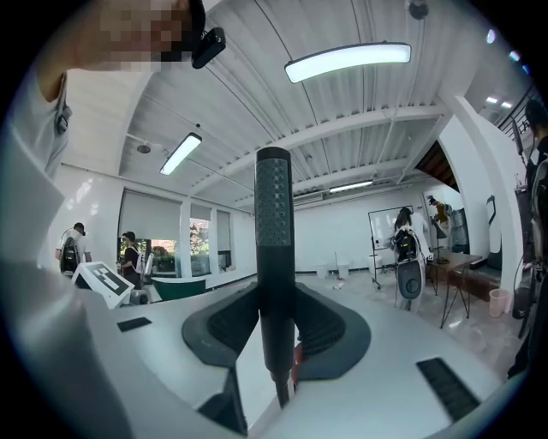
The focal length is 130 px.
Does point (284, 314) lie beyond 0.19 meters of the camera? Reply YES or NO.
NO
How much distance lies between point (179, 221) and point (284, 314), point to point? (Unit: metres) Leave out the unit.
3.95
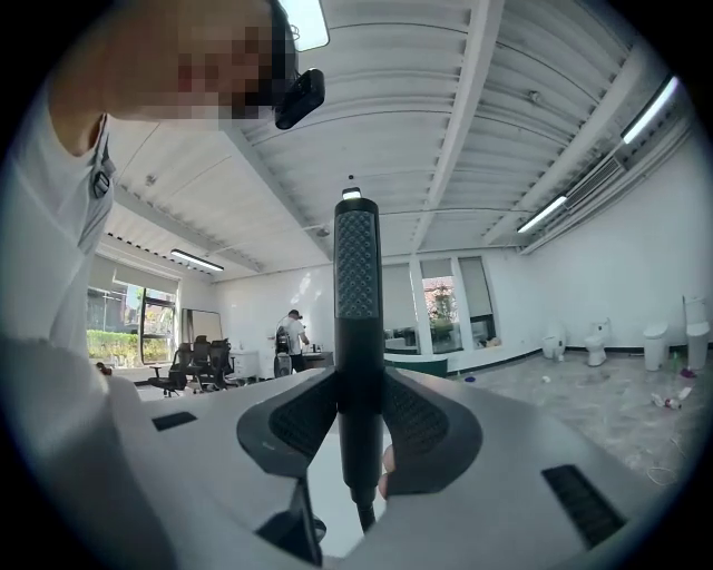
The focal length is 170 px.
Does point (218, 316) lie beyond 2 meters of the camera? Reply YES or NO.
YES
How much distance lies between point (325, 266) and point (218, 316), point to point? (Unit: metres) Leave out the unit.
3.38
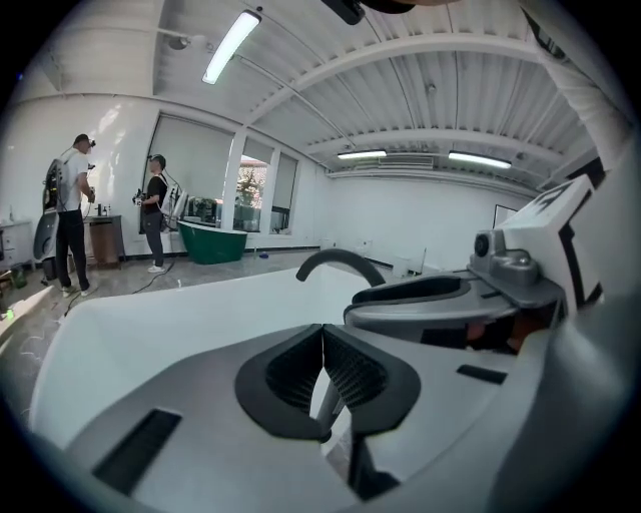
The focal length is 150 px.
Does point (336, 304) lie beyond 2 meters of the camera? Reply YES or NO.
NO
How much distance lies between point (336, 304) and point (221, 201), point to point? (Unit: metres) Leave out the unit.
3.07
